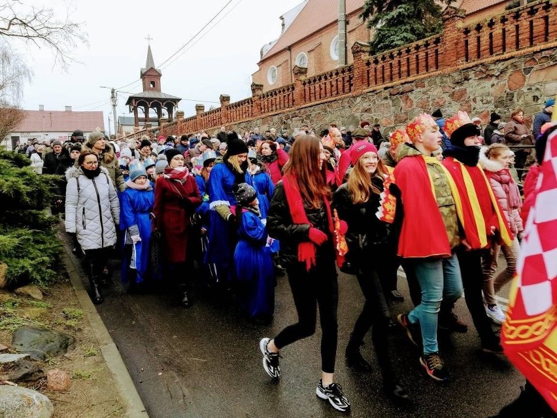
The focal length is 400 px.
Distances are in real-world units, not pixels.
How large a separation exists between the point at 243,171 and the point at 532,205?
13.5ft

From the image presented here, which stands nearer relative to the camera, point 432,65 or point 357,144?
point 357,144

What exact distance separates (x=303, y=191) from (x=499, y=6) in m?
23.6

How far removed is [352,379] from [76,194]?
419 centimetres

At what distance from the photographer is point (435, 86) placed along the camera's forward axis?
503 inches

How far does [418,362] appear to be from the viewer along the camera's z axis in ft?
12.0

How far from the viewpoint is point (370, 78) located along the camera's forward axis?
14.9 metres

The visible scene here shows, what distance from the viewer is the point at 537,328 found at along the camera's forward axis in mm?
1371

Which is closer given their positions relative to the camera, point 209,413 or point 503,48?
point 209,413

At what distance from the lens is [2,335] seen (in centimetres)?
372

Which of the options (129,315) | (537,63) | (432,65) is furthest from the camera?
(432,65)

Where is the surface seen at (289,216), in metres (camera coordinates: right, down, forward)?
(0.08, 0.06, 3.13)

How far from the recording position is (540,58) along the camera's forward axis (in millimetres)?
10219

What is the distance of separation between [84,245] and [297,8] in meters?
46.7

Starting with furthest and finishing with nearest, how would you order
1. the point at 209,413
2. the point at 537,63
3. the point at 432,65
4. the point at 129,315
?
the point at 432,65
the point at 537,63
the point at 129,315
the point at 209,413

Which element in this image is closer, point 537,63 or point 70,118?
point 537,63

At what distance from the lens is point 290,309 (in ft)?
16.4

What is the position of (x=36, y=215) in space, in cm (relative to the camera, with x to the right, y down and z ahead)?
(-342, 9, 572)

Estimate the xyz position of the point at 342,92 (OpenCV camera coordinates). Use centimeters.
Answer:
(254, -464, 1612)

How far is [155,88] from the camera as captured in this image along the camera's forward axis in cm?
5897

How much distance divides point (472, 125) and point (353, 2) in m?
33.2

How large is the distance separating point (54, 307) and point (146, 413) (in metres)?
2.58

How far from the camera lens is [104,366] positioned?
3.55 metres
